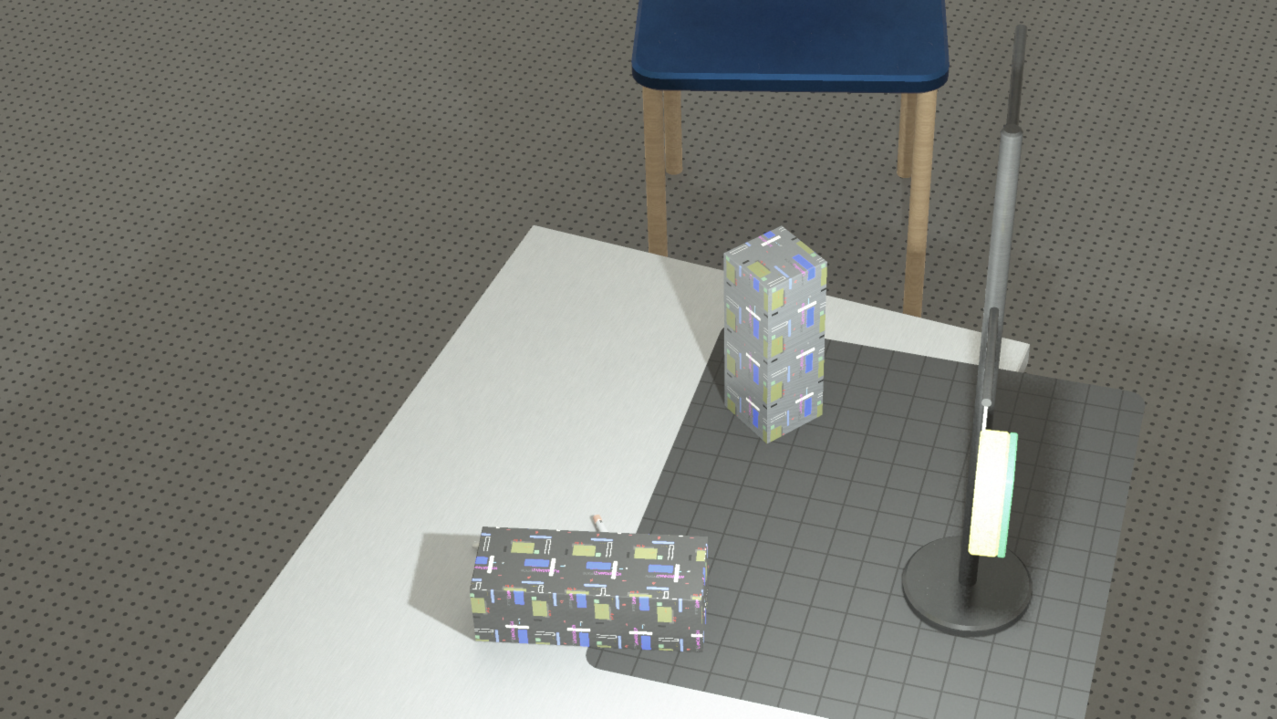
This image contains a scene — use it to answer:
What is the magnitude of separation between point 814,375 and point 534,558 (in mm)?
361

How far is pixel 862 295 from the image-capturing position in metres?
3.34

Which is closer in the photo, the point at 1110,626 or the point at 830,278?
the point at 1110,626

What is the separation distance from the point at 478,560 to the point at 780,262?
399 mm

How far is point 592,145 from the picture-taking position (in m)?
3.66

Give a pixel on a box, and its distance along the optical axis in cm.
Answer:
(590,588), 191.9 cm

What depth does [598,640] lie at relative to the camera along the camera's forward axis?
1952mm

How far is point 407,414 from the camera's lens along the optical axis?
2198 mm

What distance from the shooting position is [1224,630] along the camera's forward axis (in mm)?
2819

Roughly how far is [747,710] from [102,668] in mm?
1227

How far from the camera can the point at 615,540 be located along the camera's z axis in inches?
77.23

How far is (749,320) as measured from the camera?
2072 mm

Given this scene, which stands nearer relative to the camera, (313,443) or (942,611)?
(942,611)

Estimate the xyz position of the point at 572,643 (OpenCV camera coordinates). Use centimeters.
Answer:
(-5.9, 25.6, 195.9)

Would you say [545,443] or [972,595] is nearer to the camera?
[972,595]

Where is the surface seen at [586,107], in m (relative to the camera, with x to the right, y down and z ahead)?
(-0.089, -0.433, 3.742)

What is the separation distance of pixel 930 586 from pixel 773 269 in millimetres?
327

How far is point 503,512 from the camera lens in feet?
6.86
